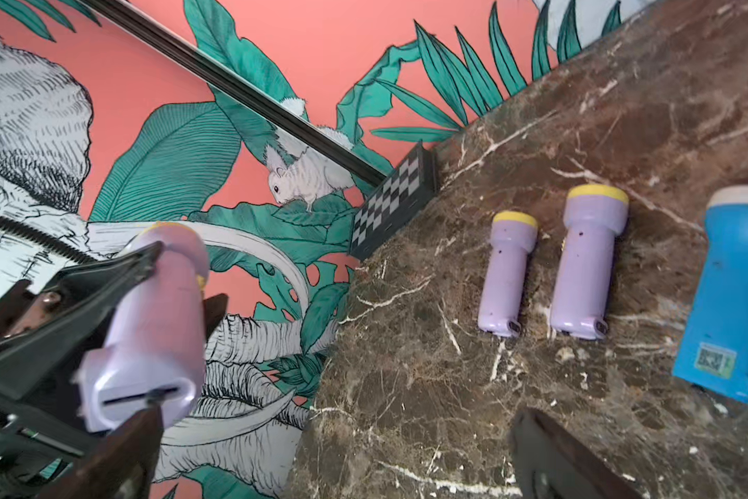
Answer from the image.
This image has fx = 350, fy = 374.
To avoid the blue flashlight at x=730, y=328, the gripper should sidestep left.
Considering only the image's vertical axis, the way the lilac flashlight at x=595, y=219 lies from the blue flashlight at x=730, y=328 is up.
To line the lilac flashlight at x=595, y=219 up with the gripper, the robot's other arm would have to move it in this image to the left.
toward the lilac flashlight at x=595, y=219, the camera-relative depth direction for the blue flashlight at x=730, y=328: farther
